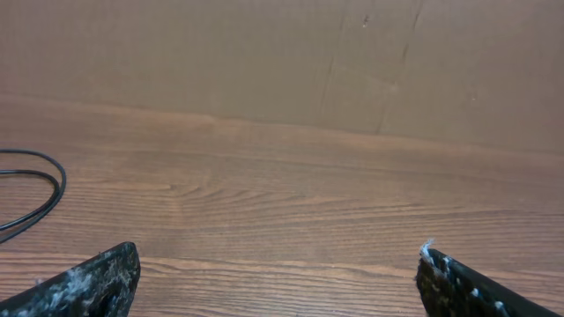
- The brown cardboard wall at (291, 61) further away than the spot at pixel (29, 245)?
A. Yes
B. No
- A
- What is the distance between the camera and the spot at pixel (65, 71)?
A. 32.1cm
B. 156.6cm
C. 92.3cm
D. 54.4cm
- D
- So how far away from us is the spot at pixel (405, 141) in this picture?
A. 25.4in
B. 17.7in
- A
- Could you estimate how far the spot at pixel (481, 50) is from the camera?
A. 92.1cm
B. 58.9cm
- B
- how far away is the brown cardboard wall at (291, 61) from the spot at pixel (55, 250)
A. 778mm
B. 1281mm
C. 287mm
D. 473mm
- D
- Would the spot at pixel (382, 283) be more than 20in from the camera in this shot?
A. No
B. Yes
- A
